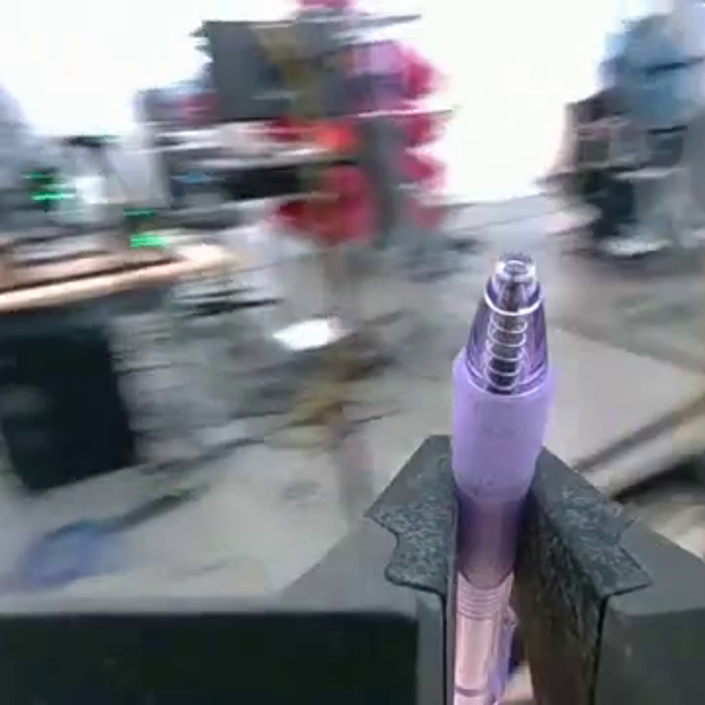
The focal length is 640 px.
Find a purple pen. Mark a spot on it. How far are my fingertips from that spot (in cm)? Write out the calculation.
Where the fingertips would meet: at (485, 469), depth: about 11.0 cm
Purple pen: at (502, 375), depth: about 7.7 cm
Forward = object depth - fingertip depth = 7.7 - 11.0 = -3.3 cm
Right of the fingertips: about -0.1 cm
Down from the fingertips: about -1.7 cm
Distance = sqrt(forward^2 + right^2 + down^2) = sqrt((-3.3)^2 + (-0.1)^2 + (-1.7)^2) = 3.7 cm
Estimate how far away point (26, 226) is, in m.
2.17
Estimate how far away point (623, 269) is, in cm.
419.0
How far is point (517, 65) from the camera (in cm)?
402.1
